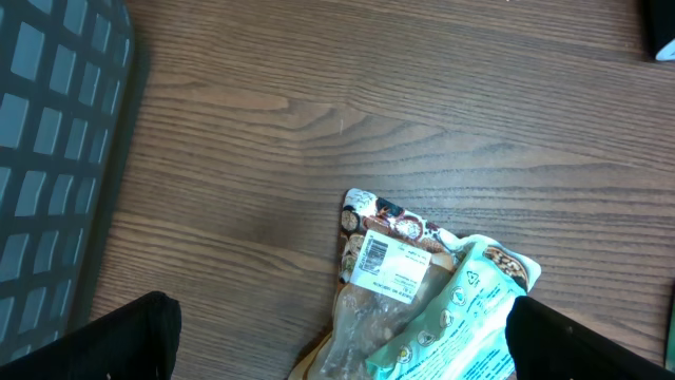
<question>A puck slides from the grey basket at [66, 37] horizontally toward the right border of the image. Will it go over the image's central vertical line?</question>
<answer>yes</answer>
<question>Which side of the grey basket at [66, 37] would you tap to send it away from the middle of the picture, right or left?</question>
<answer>right</answer>
